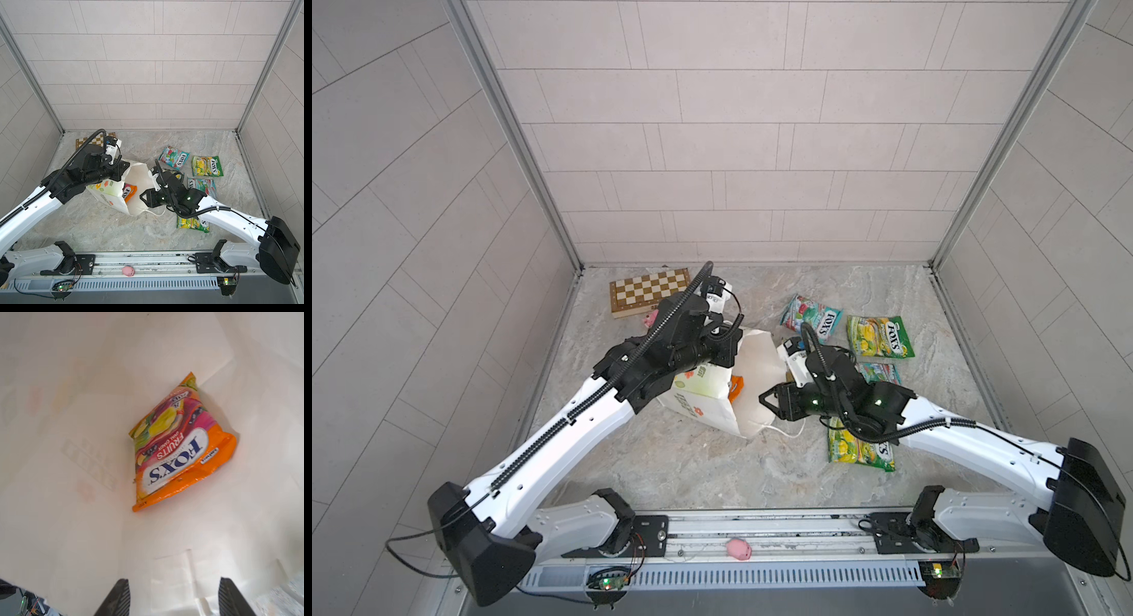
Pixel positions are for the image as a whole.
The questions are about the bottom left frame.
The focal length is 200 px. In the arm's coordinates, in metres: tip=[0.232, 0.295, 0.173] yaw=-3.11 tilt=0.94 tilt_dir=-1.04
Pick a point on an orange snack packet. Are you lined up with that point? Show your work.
Orange snack packet: pixel (176, 442)
Where the gripper would land, going straight down: (249, 564)
Error right in the picture ≈ -0.055 m
Error up in the picture ≈ 0.127 m
Picture right, in the arm's axes = (cos(yaw), sin(yaw)) = (cos(-3.11), sin(-3.11)) = (-1.000, -0.032)
Picture up, in the arm's axes = (-sin(yaw), cos(yaw)) = (0.032, -1.000)
Move = error right × picture right + error up × picture up = -0.055 × (-1.000, -0.032) + 0.127 × (0.032, -1.000) = (0.059, -0.125) m
Goal = tip + move = (0.232, 0.295) + (0.059, -0.125) = (0.291, 0.170) m
Length of the move = √(0.059² + (-0.125)²) = 0.138 m
Lined up (within 0.02 m)? 0.138 ≥ 0.02, so no
